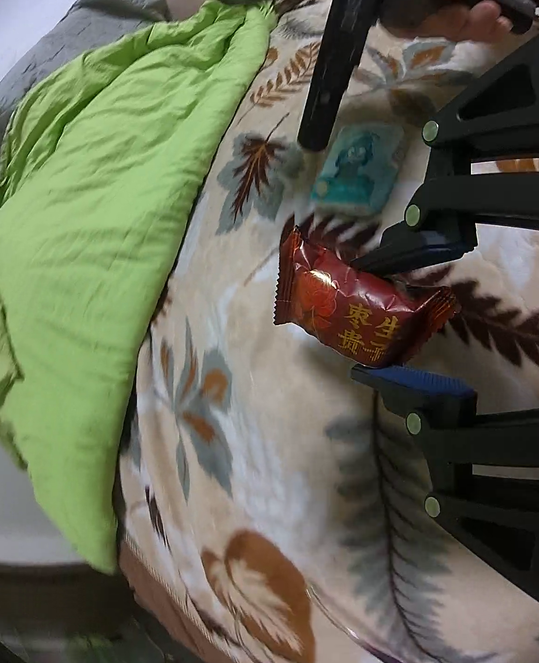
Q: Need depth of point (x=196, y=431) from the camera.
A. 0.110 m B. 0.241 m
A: B. 0.241 m
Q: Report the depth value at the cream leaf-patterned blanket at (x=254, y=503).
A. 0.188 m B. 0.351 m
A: A. 0.188 m
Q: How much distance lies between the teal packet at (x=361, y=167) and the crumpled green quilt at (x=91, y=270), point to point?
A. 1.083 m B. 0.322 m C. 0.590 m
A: B. 0.322 m
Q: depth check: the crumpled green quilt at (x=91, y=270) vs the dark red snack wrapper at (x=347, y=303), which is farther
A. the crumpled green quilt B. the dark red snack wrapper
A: A. the crumpled green quilt
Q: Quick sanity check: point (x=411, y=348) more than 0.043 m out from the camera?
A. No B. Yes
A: B. Yes
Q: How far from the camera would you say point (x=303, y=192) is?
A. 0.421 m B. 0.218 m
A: B. 0.218 m
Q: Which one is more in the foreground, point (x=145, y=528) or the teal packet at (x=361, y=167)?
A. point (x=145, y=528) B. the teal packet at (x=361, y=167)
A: B. the teal packet at (x=361, y=167)
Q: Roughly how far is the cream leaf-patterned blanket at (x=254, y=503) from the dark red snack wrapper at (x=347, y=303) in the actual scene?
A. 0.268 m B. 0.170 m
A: B. 0.170 m
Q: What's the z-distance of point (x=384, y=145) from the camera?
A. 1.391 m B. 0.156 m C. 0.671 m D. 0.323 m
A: B. 0.156 m
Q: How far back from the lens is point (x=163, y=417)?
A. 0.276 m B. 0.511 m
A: A. 0.276 m
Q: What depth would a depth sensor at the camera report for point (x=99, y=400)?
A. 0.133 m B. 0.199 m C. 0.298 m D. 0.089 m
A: C. 0.298 m
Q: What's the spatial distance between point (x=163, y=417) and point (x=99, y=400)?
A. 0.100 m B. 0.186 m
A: A. 0.100 m
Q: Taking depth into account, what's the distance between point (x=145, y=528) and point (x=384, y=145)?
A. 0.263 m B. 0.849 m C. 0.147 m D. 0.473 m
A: D. 0.473 m
